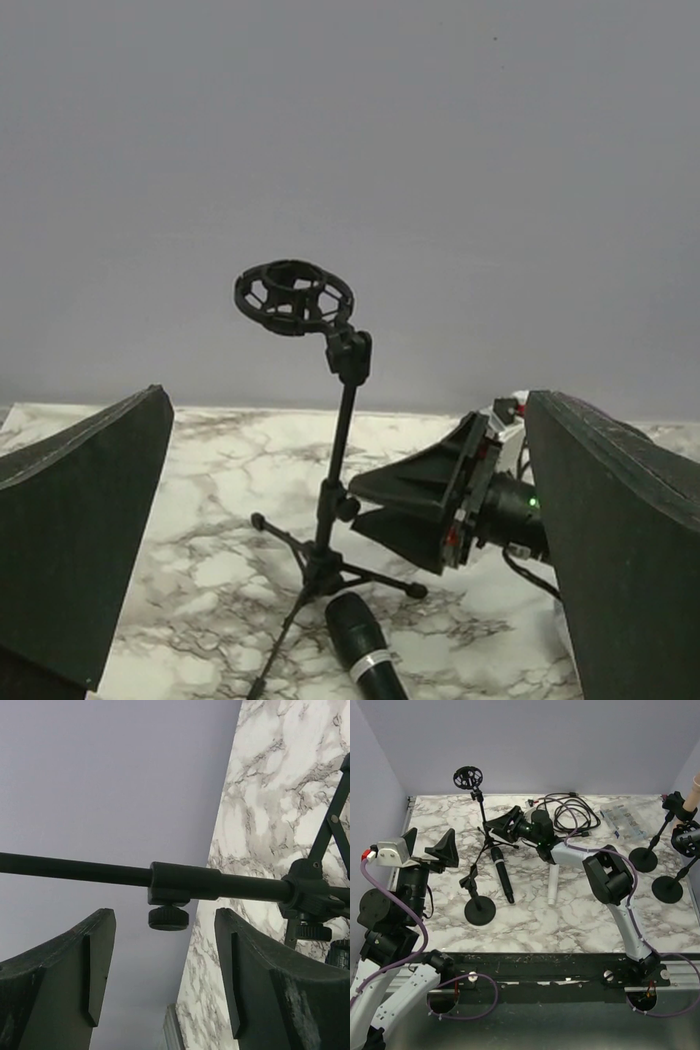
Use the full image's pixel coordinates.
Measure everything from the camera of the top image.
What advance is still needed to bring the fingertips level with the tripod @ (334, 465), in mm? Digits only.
153

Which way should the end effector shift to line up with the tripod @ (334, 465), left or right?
left

